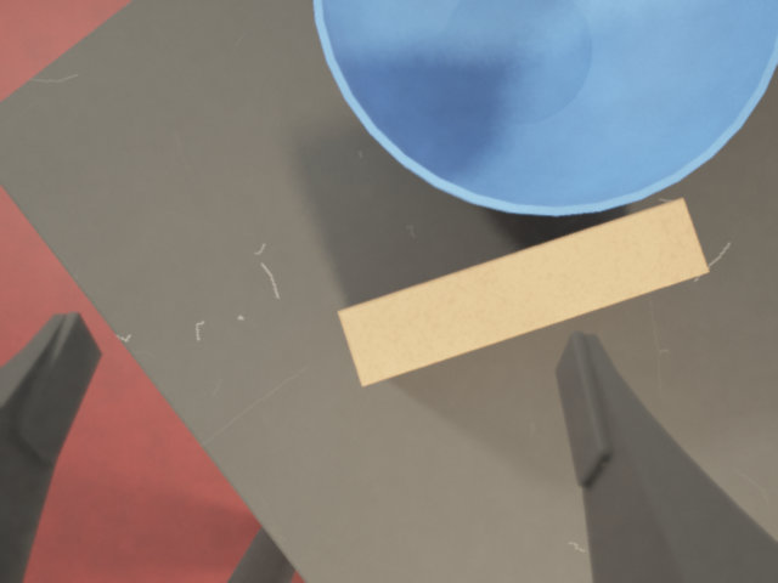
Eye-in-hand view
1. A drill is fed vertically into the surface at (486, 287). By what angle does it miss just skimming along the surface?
90°
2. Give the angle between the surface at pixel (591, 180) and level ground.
56°
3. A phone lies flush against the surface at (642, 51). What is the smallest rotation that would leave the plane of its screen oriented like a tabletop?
37°
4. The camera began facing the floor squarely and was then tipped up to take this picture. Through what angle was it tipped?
2°
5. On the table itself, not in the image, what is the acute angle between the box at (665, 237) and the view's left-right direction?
18°
